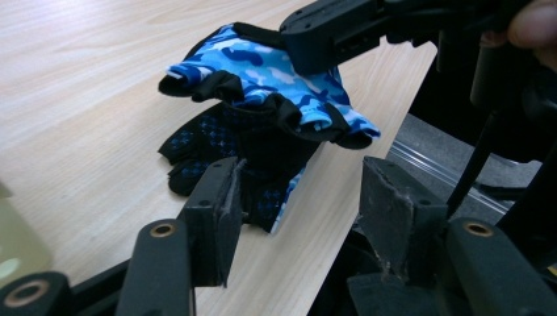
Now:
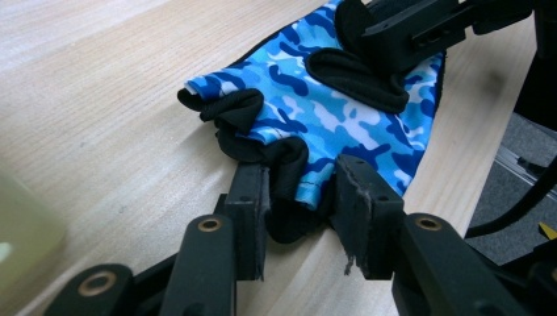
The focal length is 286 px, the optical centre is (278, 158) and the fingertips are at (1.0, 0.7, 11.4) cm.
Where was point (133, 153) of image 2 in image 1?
[101, 199]
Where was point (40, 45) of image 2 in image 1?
[32, 128]
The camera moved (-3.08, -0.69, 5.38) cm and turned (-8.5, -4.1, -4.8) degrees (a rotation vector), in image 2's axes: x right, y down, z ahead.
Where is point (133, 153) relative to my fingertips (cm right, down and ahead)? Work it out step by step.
Same point in image 1: (101, 199)
Lens distortion: small, but the parallax is too slight for a reliable depth
Estimated depth ≈ 11.1 cm
Right of the camera = (x - centre x) × depth / focal length = (133 - 278) × 11.1 / 286 = -5.6 cm
Down from the camera = (y - centre y) × depth / focal length = (153 - 158) × 11.1 / 286 = -0.2 cm
From the fingertips = (right, down, depth) - fingertips = (-5.6, -0.2, 11.1) - (1.0, 0.7, 11.4) = (-6.6, -0.9, -0.3) cm
Would closing now pinch that exact spot? no
